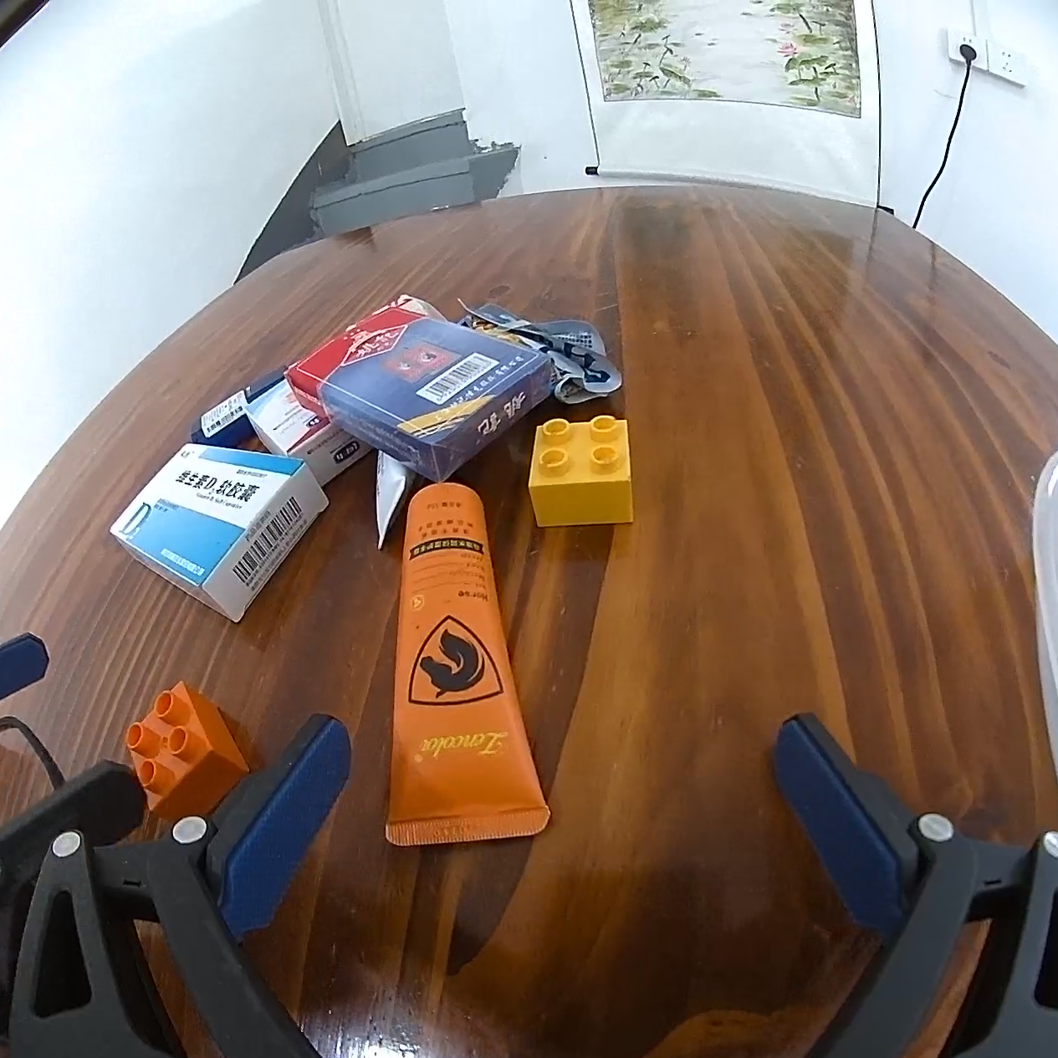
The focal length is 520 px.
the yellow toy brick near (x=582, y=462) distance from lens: 15.6 cm
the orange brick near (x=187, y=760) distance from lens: 10.7 cm
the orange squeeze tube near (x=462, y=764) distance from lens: 10.8 cm
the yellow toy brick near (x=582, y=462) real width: 3.0 cm
